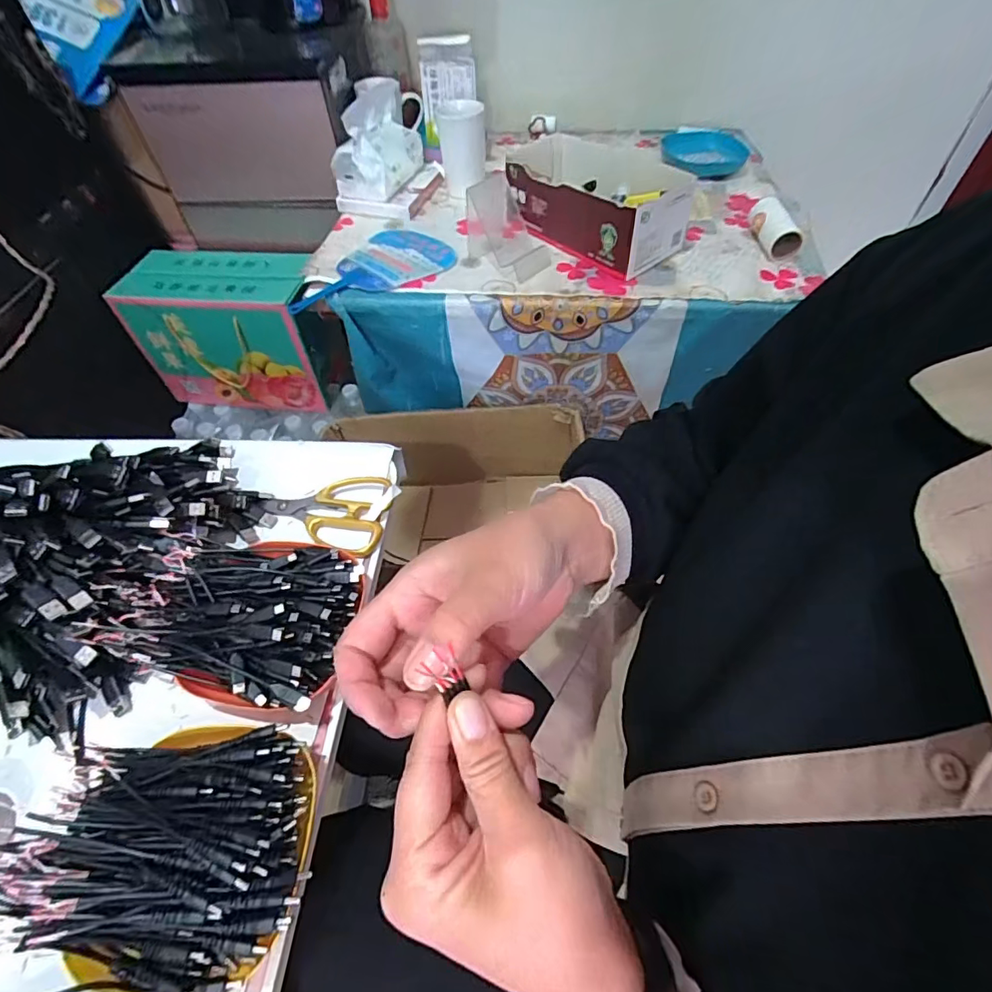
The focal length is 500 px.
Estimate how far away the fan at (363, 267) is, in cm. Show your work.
Opposite edges: (289, 307), (456, 254)
Real size ~ 25.6 cm
Apparent size = sqrt((456 - 289)**2 + (307 - 254)**2) = 175 px
Depth = focal length * real size / apparent size = 500 * 25.6 / 175 = 73.1 cm
